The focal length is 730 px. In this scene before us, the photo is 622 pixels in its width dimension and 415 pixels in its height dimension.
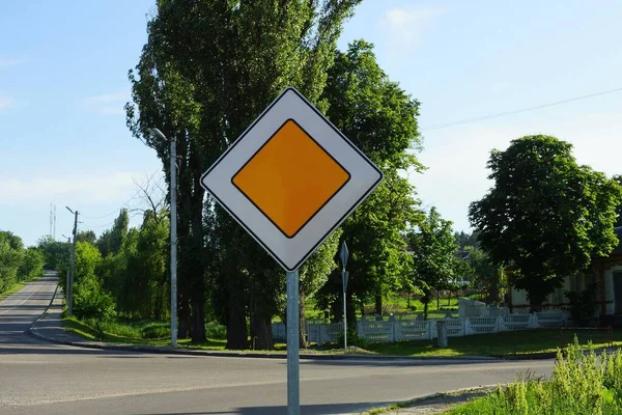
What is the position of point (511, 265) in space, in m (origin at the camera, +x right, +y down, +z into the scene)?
(13.34, 3.83, 48.88)

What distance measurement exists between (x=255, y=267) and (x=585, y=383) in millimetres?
20613

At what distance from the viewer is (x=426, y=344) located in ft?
104

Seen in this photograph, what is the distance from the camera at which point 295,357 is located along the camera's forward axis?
334 centimetres

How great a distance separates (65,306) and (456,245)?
4183 centimetres

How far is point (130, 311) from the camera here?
58594 millimetres

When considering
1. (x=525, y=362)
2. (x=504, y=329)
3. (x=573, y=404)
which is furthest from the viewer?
(x=504, y=329)

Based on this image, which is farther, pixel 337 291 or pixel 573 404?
pixel 337 291

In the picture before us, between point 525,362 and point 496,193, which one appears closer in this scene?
point 525,362

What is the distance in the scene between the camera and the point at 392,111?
3709 cm

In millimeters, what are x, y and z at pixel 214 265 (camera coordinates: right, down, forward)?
(-4141, 2458, 31391)

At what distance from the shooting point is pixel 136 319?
63344 millimetres

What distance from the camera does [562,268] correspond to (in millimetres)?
37375

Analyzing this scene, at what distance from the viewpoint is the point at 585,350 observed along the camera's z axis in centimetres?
2405

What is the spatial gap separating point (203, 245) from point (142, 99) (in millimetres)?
9975

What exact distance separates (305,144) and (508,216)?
37.5 meters

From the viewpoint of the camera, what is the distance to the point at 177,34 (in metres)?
28.1

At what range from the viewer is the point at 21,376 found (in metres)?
15.8

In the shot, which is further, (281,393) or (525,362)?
(525,362)

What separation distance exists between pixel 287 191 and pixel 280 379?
507 inches

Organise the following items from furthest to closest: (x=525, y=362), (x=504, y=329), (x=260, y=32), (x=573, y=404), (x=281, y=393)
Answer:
(x=504, y=329) → (x=260, y=32) → (x=525, y=362) → (x=281, y=393) → (x=573, y=404)

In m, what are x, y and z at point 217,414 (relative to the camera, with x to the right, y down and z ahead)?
(-1.38, 3.04, 10.80)

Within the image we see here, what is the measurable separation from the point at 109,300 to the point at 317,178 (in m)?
54.0
